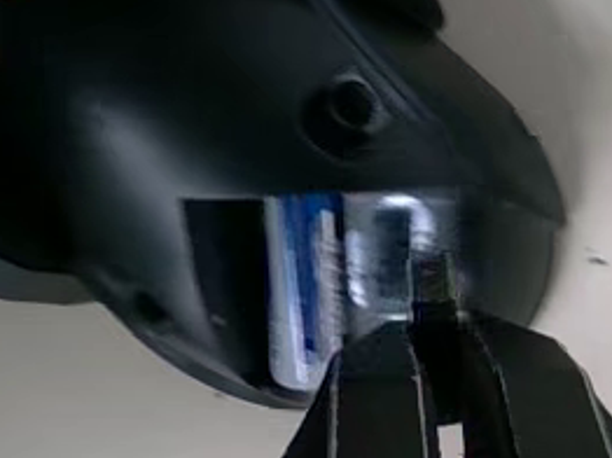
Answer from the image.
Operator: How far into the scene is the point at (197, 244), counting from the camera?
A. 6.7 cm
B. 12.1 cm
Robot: B. 12.1 cm
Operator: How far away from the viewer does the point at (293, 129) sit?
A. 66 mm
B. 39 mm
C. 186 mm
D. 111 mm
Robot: D. 111 mm
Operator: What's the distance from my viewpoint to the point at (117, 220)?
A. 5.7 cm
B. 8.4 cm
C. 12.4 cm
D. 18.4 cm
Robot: C. 12.4 cm
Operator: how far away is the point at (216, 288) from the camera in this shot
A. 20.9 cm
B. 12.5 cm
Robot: B. 12.5 cm
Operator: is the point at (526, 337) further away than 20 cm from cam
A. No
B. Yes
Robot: A. No
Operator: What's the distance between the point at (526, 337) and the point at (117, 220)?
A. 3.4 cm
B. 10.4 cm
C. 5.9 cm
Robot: C. 5.9 cm
